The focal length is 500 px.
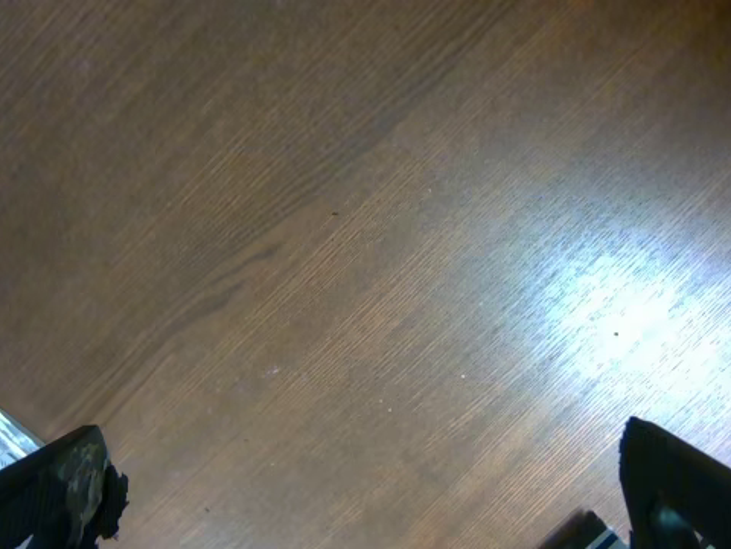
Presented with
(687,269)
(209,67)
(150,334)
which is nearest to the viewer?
(209,67)

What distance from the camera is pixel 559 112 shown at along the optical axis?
1.118ft

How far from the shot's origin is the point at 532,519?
1.282ft

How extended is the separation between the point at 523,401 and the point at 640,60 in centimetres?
25.2

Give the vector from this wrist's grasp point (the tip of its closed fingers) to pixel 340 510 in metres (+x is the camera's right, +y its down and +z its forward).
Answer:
(-0.015, 0.143, 0.278)

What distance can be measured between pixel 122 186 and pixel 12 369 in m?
0.150

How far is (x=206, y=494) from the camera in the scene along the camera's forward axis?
359 mm

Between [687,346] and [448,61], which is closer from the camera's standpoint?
[448,61]

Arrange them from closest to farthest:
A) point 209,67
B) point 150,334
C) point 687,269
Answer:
1. point 209,67
2. point 150,334
3. point 687,269

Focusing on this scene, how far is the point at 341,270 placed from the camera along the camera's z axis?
343 millimetres

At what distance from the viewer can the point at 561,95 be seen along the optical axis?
0.339 metres

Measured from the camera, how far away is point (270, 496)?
1.196 ft

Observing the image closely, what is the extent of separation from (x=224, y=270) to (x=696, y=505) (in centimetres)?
30.1

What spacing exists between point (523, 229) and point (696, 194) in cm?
12.9

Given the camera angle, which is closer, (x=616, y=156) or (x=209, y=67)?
(x=209, y=67)

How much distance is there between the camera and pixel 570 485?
38.9 cm

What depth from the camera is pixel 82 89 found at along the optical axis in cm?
30.6

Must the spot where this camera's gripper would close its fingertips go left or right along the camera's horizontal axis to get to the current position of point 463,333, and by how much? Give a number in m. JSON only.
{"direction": "right", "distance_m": 0.074}

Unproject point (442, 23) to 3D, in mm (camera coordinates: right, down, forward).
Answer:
(50, -164, 324)

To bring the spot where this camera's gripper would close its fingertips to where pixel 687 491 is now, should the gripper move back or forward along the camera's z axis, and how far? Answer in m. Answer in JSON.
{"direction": "back", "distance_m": 0.021}

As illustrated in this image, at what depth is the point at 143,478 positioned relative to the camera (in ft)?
1.155

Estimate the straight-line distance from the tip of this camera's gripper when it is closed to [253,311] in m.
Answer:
0.257

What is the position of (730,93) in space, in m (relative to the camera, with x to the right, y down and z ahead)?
(0.253, -0.125, 0.350)

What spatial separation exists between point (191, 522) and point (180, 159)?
264 millimetres

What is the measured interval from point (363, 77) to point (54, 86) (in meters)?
0.198

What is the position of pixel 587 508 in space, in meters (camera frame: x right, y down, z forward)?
(0.174, 0.184, 0.394)

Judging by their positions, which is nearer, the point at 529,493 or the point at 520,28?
the point at 520,28
